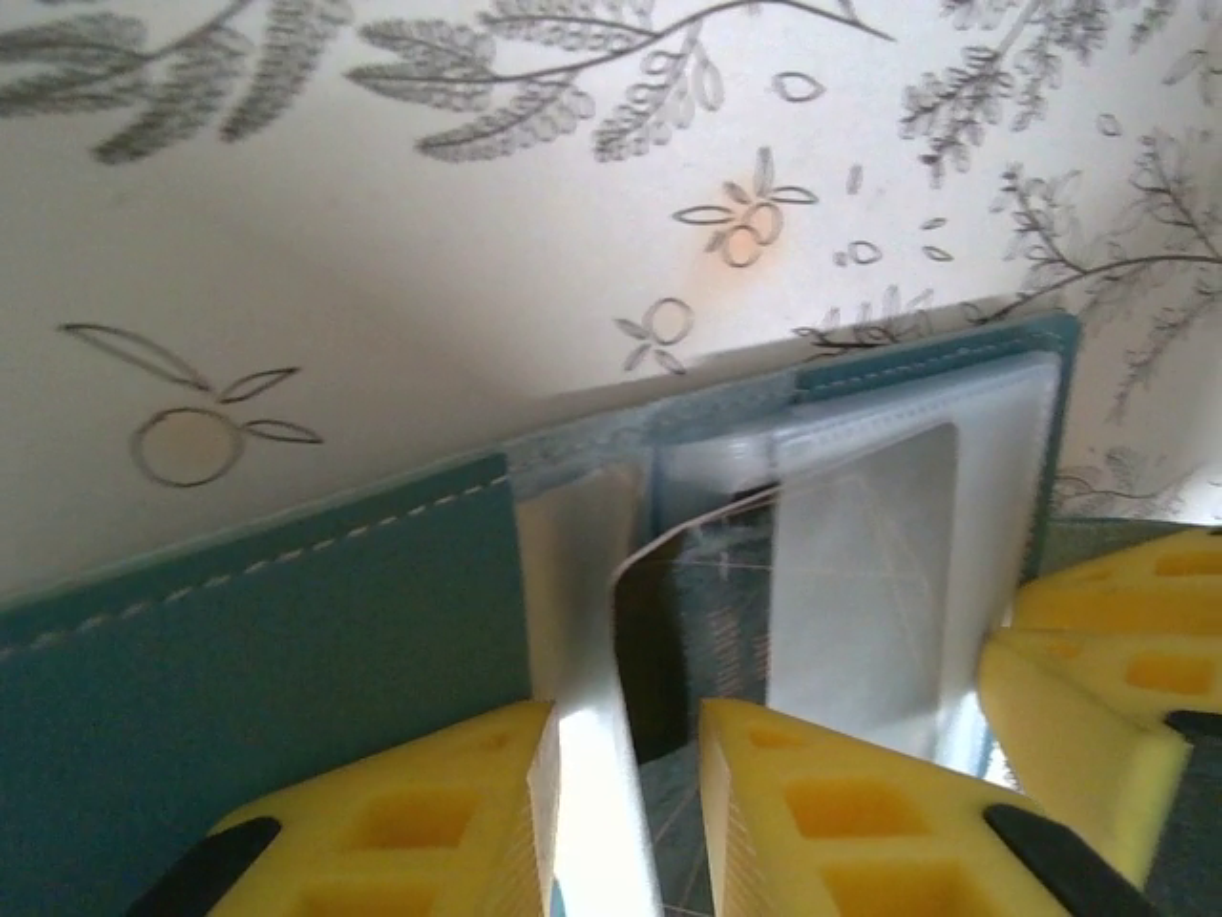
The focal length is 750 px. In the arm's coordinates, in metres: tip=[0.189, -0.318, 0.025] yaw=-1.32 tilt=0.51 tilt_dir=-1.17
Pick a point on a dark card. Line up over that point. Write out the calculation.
Dark card: at (653, 631)
Spot straight below the gripper: (631, 731)
Gap right in the picture ≈ 0.003 m
Gap up in the picture ≈ 0.014 m
Picture right, in the arm's axes = (cos(yaw), sin(yaw)) = (cos(-1.32), sin(-1.32)) = (0.248, -0.969)
Picture up, in the arm's axes = (-sin(yaw), cos(yaw)) = (0.969, 0.248)
Move = gap right * picture right + gap up * picture up = 0.003 * (0.248, -0.969) + 0.014 * (0.969, 0.248) = (0.014, 0.001) m
New position = tip + move = (0.189, -0.318) + (0.014, 0.001) = (0.203, -0.317) m
Distance to move = sqrt(0.014^2 + 0.001^2) = 0.014 m
Already lined up (within 0.02 m)? 0.014 < 0.02, so yes
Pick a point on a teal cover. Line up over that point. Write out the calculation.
Teal cover: at (249, 650)
Spot straight below the gripper: (631, 731)
Gap right in the picture ≈ -0.039 m
Gap up in the picture ≈ 0.024 m
Picture right, in the arm's axes = (cos(yaw), sin(yaw)) = (cos(-1.32), sin(-1.32)) = (0.248, -0.969)
Picture up, in the arm's axes = (-sin(yaw), cos(yaw)) = (0.969, 0.248)
Move = gap right * picture right + gap up * picture up = -0.039 * (0.248, -0.969) + 0.024 * (0.969, 0.248) = (0.014, 0.044) m
New position = tip + move = (0.189, -0.318) + (0.014, 0.044) = (0.203, -0.274) m
Distance to move = sqrt(0.014^2 + 0.044^2) = 0.046 m
Already lined up (within 0.02 m)? 0.046 >= 0.02, so no
